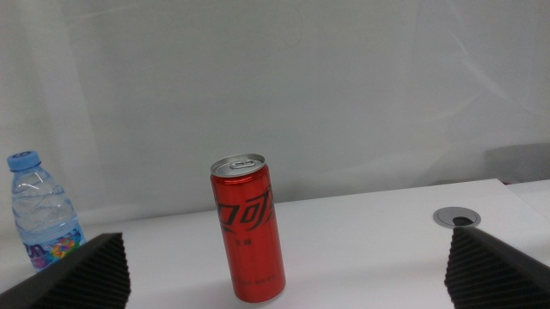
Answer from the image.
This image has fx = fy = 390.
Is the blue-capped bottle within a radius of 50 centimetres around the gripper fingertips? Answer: Yes.
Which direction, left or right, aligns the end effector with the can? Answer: left
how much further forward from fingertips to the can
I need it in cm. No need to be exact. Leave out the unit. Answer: 21
